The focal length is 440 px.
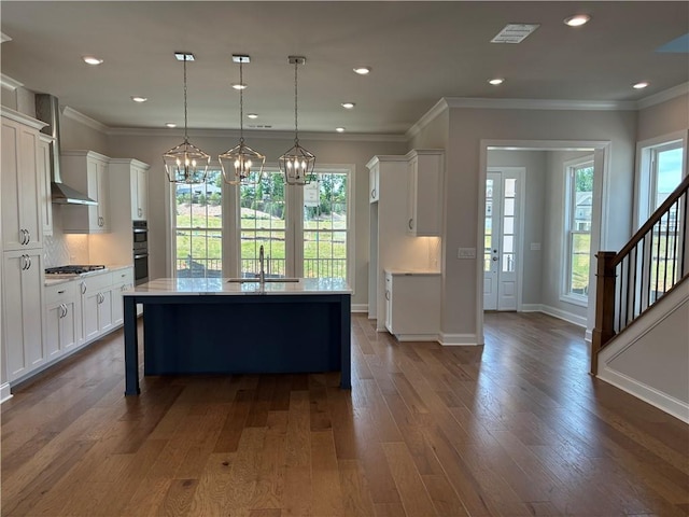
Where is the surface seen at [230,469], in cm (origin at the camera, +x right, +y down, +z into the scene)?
(-67, 124, 261)

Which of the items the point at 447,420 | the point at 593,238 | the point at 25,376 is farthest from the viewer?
the point at 593,238

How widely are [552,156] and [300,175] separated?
15.9 ft

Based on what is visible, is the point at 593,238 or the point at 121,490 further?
the point at 593,238

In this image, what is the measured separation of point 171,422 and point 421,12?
134 inches

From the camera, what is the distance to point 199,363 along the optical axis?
167 inches

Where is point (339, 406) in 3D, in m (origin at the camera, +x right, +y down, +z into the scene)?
(-0.04, 1.18, 3.54)

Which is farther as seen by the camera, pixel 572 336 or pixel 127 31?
pixel 572 336

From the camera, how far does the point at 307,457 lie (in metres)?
2.74

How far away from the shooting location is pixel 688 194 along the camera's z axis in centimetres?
373

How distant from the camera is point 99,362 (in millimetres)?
4656

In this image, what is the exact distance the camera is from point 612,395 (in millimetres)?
3756

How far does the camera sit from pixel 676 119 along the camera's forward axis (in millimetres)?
4852

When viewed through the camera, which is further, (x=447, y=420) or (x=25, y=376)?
(x=25, y=376)

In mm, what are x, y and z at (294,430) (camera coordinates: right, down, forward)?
(-352, 1206, 3117)

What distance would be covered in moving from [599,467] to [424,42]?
10.6ft

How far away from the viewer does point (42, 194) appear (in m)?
4.28

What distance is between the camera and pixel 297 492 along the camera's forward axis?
93.6 inches

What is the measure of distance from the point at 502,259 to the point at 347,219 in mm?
2692

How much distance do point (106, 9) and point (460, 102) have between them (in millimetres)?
3640

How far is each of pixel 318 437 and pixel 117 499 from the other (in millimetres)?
1215

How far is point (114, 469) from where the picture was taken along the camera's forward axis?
102 inches

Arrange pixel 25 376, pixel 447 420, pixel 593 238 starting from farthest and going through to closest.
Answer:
pixel 593 238
pixel 25 376
pixel 447 420
